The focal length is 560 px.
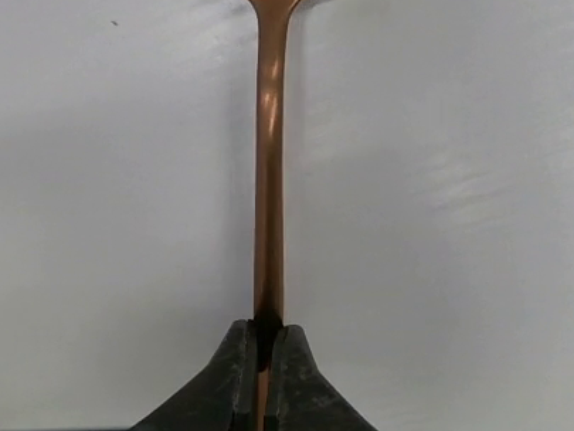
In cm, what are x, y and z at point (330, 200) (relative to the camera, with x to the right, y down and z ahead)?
(1.2, -0.4, 14.7)

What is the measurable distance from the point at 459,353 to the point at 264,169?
7.7cm

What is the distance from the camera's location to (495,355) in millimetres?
154

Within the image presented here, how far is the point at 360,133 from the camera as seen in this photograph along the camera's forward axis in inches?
5.55

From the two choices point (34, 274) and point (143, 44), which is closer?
point (143, 44)

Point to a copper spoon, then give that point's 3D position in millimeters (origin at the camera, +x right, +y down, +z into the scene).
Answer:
(268, 177), at (-5, -9, 140)

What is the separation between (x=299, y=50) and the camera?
0.450ft

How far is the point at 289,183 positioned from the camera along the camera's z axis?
0.484 feet

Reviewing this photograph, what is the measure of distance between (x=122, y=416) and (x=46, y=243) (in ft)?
0.206

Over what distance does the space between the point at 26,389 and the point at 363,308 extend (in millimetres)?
116

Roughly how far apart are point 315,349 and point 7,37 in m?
0.117

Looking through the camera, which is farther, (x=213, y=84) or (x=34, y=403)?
(x=34, y=403)

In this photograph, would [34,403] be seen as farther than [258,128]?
Yes

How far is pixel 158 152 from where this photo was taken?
0.491 feet

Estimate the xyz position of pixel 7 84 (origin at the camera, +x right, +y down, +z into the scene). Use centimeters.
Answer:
(-7.4, -3.4, 15.0)

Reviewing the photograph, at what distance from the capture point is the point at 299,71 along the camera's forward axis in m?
0.139

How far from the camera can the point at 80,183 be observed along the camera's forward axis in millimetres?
156

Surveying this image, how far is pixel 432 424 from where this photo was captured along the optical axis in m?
0.164
